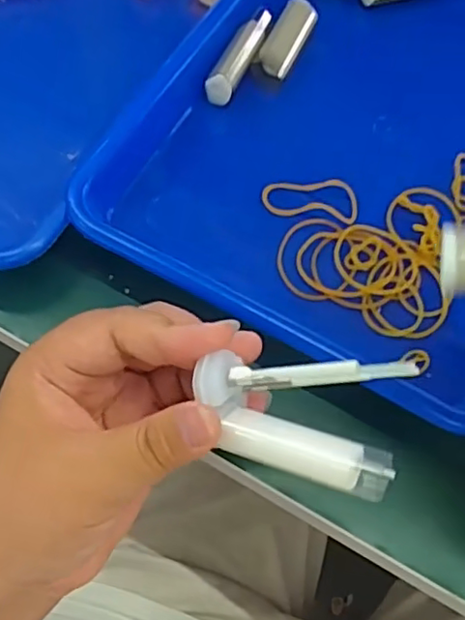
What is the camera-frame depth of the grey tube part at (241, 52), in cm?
37.0
